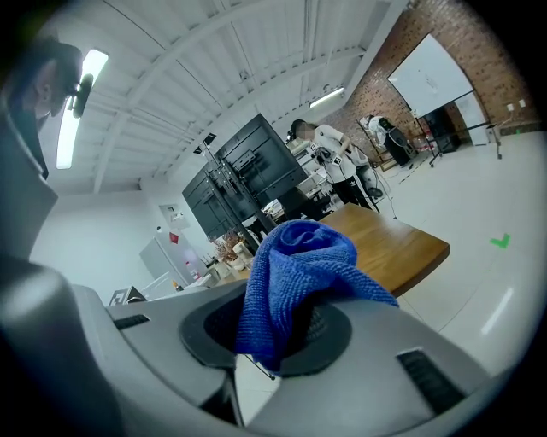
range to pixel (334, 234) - 0.4 ft
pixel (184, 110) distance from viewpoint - 4.7 ft
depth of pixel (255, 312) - 0.2 ft
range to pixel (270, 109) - 8.5 ft
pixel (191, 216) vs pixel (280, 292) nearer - pixel (280, 292)
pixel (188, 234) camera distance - 7.8 ft
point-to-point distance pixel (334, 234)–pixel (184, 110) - 8.3 ft
